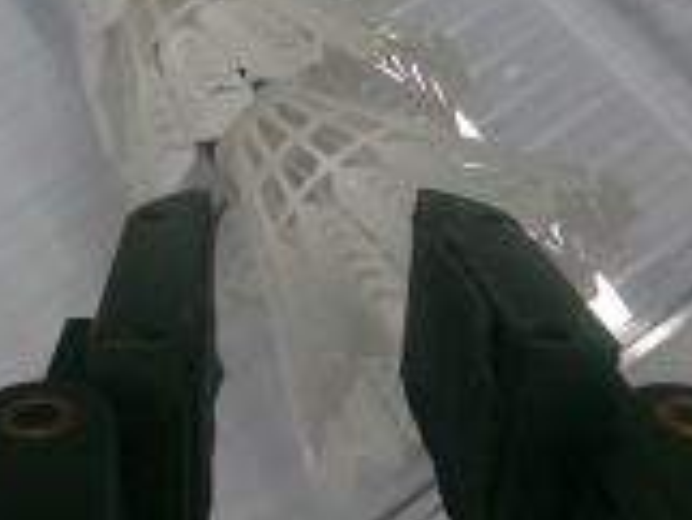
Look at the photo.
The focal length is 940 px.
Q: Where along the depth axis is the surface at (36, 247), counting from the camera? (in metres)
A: 0.190 m.
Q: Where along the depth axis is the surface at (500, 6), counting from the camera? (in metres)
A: 0.208 m.
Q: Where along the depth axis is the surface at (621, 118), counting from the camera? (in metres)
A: 0.200 m.
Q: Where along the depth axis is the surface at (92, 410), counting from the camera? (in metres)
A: 0.070 m.
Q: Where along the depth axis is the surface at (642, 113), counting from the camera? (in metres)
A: 0.200 m.
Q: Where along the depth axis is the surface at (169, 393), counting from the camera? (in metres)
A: 0.075 m.
